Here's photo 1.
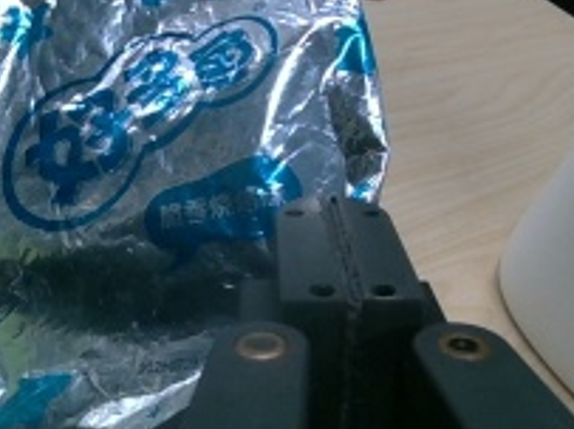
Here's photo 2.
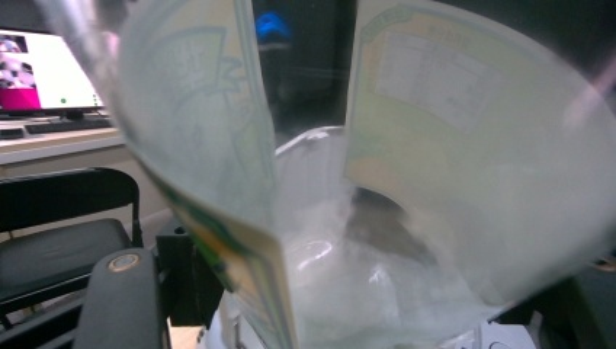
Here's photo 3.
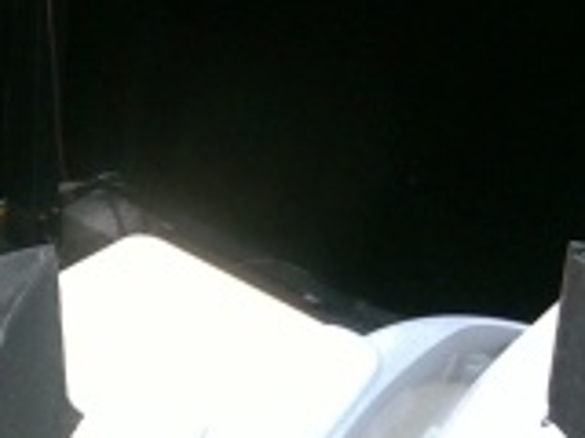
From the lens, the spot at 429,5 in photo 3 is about 1.253 m away.
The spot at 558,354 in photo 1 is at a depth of 0.254 m.
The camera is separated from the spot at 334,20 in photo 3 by 1.363 m.
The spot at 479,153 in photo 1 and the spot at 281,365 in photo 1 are 0.331 m apart.
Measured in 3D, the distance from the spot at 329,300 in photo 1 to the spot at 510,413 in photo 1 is 0.026 m.
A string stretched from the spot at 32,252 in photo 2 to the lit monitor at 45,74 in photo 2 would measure 0.896 m.
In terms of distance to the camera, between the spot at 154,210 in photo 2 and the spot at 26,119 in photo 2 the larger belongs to the spot at 154,210 in photo 2.
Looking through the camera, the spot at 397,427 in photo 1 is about 0.082 m away.
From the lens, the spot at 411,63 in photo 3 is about 1.302 m away.
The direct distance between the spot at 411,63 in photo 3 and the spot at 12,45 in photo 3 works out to 0.783 m.
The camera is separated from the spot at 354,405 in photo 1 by 0.082 m.
